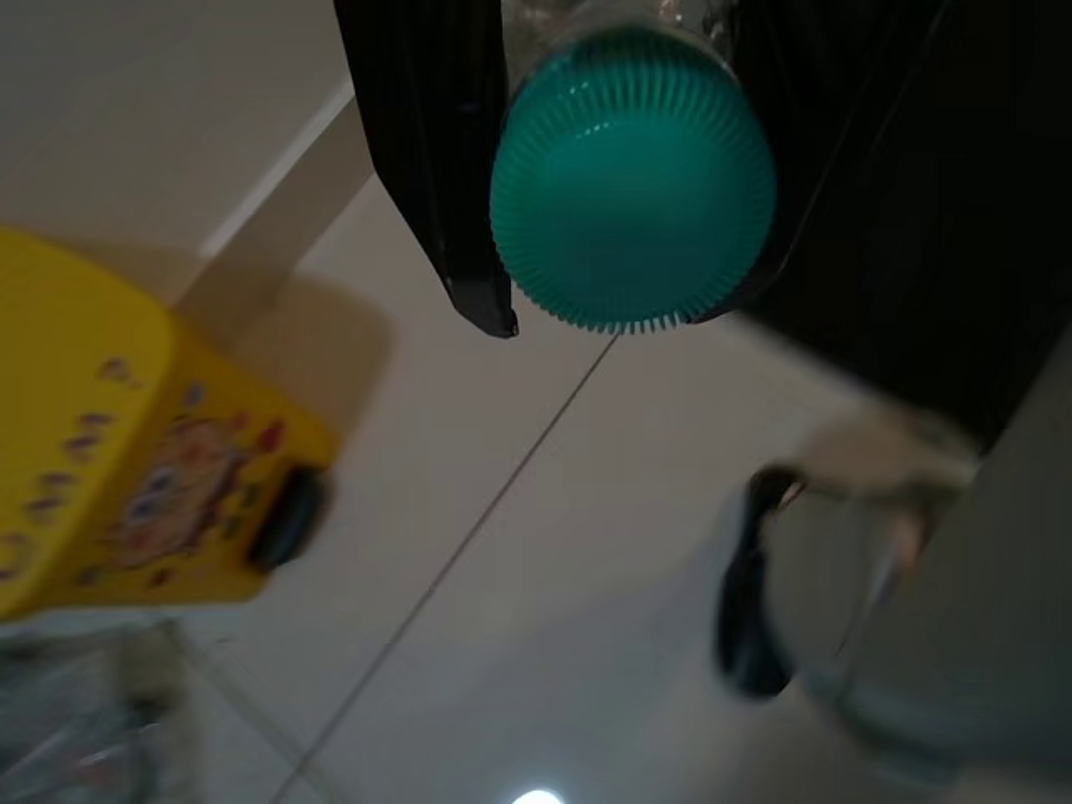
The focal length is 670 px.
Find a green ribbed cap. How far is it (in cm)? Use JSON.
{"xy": [632, 175], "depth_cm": 6.5}
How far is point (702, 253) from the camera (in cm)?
7.0
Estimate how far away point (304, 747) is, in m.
0.54
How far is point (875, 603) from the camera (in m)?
0.24
